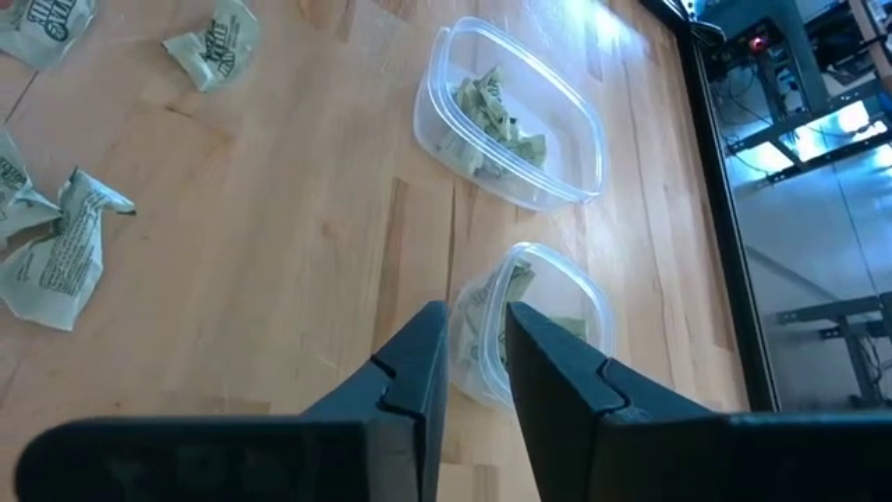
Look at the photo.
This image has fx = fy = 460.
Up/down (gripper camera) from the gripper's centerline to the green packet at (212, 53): Up.
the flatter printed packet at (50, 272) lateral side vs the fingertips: Left.
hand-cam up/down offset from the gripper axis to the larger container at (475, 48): Up: 0.075 m.
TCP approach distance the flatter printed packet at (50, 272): 0.052 m.
